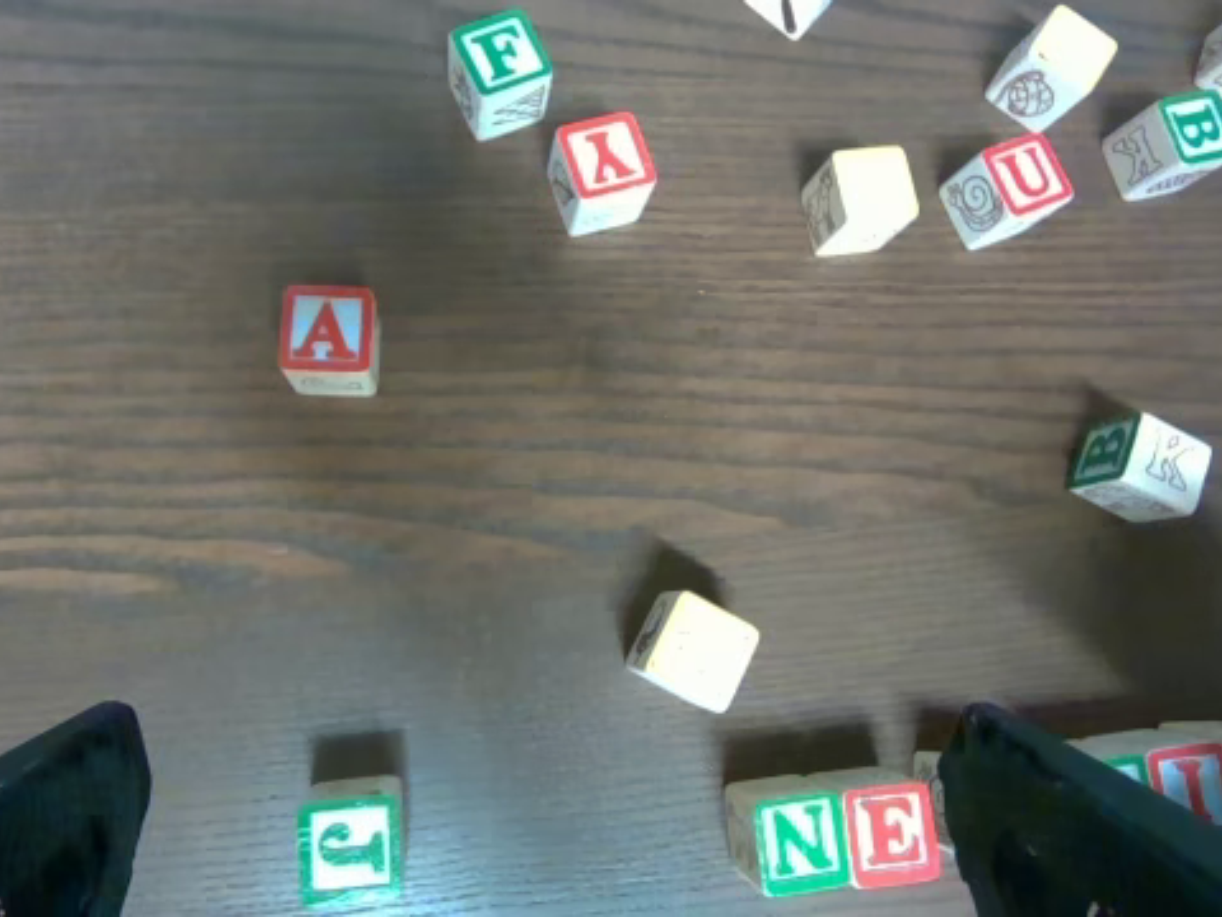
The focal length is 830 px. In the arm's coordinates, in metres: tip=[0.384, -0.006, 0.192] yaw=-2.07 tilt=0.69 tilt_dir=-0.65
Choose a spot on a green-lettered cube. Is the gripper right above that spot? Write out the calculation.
Green-lettered cube: at (500, 67)
Going straight down, the gripper lands at: (461, 680)
Error right in the image ≈ 0.006 m
Error up in the image ≈ 0.219 m
Image right, in the arm's axes = (cos(yaw), sin(yaw)) = (cos(-2.07), sin(-2.07)) = (-0.479, -0.878)
Image up, in the arm's axes = (-sin(yaw), cos(yaw)) = (0.878, -0.479)
Move = error right · image right + error up · image up = 0.006 · (-0.479, -0.878) + 0.219 · (0.878, -0.479) = (0.189, -0.110) m
Goal = tip + move = (0.384, -0.006) + (0.189, -0.110) = (0.573, -0.116) m
Distance to move = √(0.189² + (-0.110)²) = 0.219 m
Lined up (within 0.02 m)? 0.219 ≥ 0.02, so no
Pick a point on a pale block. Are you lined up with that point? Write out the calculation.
Pale block: at (864, 189)
Going straight down, the gripper lands at: (461, 680)
Error right in the image ≈ 0.143 m
Error up in the image ≈ 0.181 m
Image right, in the arm's axes = (cos(yaw), sin(yaw)) = (cos(-2.07), sin(-2.07)) = (-0.479, -0.878)
Image up, in the arm's axes = (-sin(yaw), cos(yaw)) = (0.878, -0.479)
Move = error right · image right + error up · image up = 0.143 · (-0.479, -0.878) + 0.181 · (0.878, -0.479) = (0.090, -0.212) m
Goal = tip + move = (0.384, -0.006) + (0.090, -0.212) = (0.474, -0.218) m
Distance to move = √(0.090² + (-0.212)²) = 0.230 m
Lined up (within 0.02 m)? 0.230 ≥ 0.02, so no
